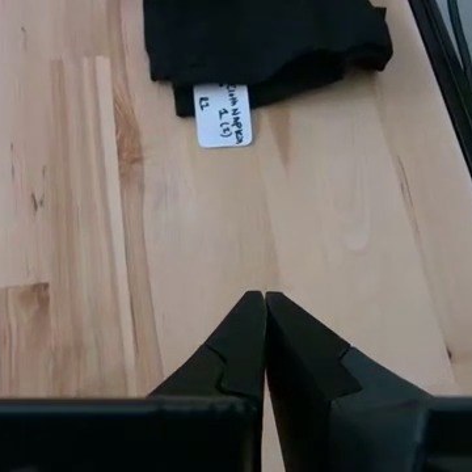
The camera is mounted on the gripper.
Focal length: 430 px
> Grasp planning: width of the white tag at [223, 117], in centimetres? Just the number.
3.7
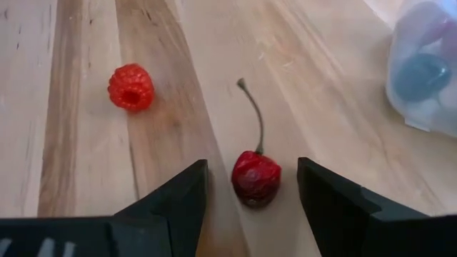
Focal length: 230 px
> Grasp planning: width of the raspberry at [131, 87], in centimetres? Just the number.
2.2
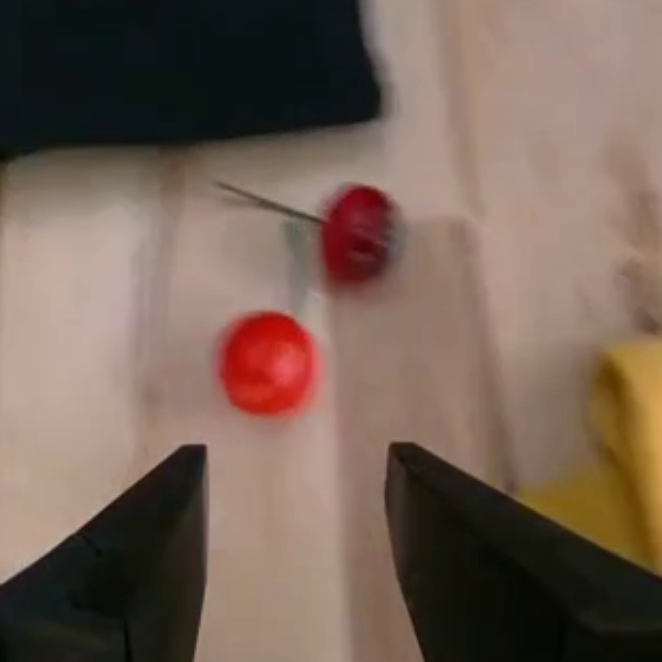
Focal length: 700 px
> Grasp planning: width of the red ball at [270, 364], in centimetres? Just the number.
2.5
